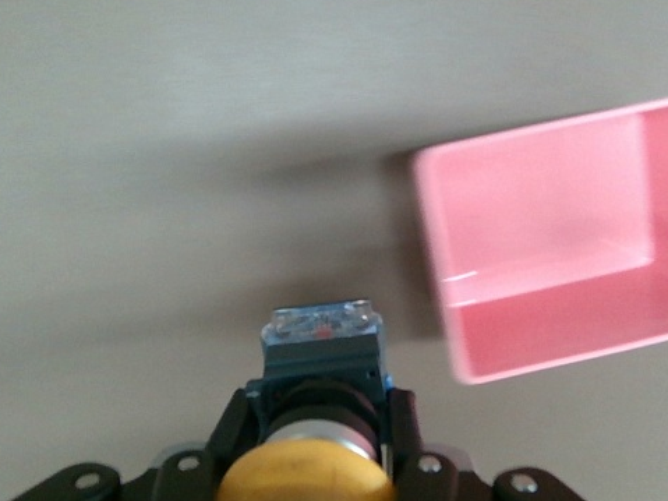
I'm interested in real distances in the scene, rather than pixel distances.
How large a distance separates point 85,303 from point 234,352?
8.5 centimetres

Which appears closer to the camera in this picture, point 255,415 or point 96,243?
point 255,415

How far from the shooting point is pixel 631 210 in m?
0.30

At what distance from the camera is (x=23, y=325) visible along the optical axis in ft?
0.99

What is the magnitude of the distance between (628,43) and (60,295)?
33.6cm

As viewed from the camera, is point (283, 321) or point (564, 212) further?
point (564, 212)

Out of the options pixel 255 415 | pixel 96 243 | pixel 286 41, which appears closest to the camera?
pixel 255 415

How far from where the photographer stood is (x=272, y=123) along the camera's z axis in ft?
0.92

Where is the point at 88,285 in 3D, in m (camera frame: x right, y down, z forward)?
(-0.132, 0.019, 0.298)

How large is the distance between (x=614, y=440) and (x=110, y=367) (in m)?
0.31

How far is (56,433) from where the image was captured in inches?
12.48

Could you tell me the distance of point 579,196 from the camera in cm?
29.6

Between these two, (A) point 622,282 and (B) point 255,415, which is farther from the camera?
(A) point 622,282

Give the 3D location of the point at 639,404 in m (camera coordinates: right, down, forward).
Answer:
(0.190, 0.095, 0.328)

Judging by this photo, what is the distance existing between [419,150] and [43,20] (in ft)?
0.65

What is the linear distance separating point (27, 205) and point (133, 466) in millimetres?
159

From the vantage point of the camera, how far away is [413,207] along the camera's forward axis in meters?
0.29

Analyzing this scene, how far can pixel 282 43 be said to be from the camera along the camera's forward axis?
0.27 meters

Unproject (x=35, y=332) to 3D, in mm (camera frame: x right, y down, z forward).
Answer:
(-162, 45, 303)

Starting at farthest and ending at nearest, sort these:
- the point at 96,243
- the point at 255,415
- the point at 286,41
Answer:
the point at 96,243 > the point at 286,41 > the point at 255,415

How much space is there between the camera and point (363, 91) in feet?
0.92

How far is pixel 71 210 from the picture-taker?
11.36 inches

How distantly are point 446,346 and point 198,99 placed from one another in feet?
0.64
